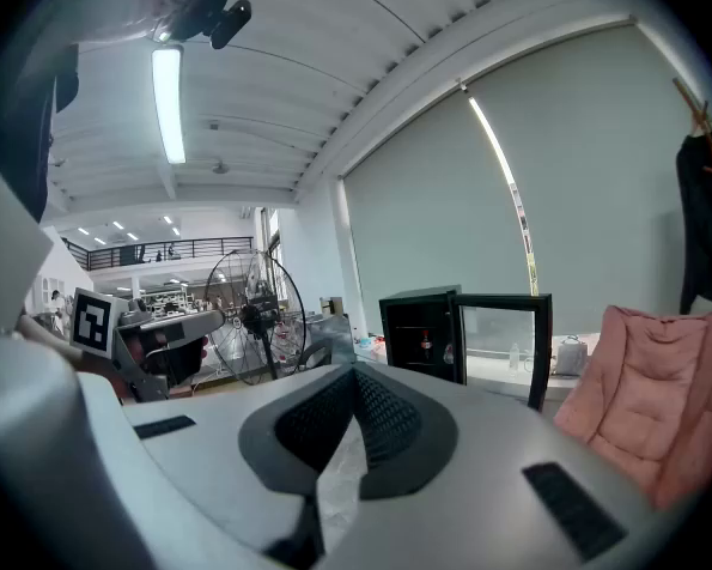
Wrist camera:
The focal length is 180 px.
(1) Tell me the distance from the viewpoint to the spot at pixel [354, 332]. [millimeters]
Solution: 2299 millimeters
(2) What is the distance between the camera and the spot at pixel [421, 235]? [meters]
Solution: 1.577 meters
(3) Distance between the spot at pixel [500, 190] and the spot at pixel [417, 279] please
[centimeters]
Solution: 104.0 centimeters
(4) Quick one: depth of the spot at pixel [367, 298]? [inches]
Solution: 91.3 inches
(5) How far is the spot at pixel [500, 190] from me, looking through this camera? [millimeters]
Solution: 981 millimeters
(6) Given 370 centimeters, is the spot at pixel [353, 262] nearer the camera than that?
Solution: yes
